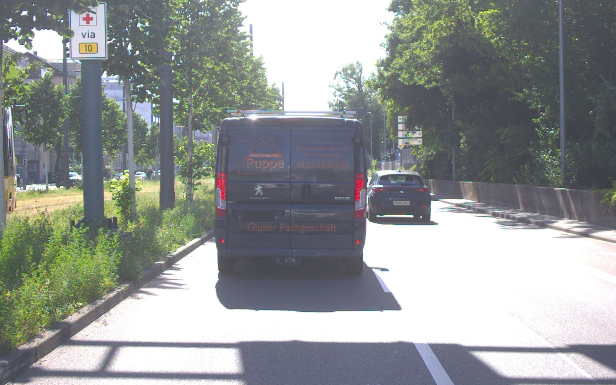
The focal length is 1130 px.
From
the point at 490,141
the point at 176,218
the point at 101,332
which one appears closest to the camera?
the point at 101,332

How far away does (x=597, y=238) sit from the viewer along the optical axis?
23.2 metres

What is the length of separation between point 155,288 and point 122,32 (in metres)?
9.92

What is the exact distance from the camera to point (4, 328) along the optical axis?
880 cm

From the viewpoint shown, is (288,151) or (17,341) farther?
(288,151)

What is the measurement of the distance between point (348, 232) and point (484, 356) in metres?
5.51

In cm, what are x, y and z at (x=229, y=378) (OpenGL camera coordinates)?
(-56, -133, -813)

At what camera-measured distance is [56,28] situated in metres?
13.2

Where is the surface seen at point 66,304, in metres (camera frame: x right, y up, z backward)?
(-2.11, -0.97, -9.91)

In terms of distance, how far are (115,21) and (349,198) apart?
5.94m

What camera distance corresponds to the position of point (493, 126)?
157 ft

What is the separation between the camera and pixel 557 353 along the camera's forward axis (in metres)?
9.28

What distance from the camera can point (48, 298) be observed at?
9.42 m

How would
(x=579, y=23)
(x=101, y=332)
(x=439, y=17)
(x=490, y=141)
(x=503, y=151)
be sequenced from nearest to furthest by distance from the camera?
(x=101, y=332), (x=579, y=23), (x=439, y=17), (x=503, y=151), (x=490, y=141)

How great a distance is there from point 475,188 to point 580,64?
17.4 metres

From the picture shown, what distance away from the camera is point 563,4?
35.6 m

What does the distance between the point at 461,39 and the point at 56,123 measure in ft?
81.5

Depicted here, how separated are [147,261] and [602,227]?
14770mm

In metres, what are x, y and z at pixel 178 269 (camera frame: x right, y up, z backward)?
(-1.83, -1.08, -16.01)

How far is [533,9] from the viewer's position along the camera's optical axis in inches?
1400

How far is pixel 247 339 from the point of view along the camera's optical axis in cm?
986

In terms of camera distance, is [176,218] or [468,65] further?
[468,65]
